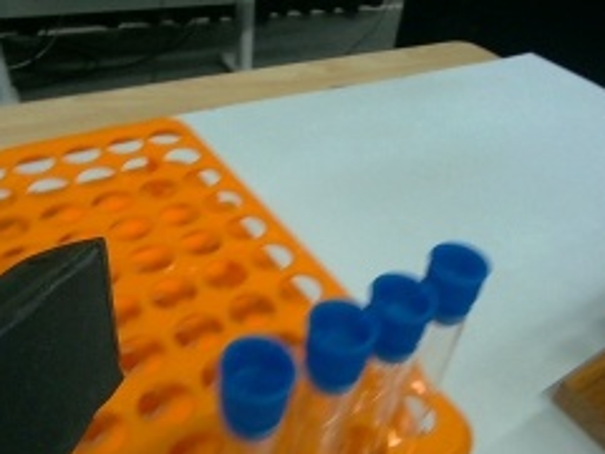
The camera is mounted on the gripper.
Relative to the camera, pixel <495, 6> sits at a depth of 4.2 ft.
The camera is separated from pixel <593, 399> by 0.8 ft.
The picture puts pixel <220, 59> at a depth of 6.8 ft.
